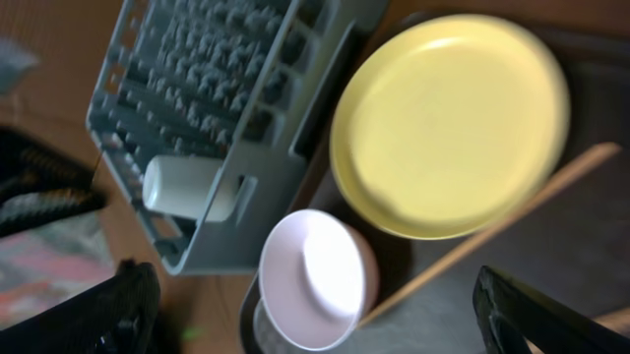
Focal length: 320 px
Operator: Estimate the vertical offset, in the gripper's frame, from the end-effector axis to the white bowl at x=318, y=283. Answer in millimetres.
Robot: down 166
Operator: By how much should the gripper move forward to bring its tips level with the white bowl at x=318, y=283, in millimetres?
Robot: 180
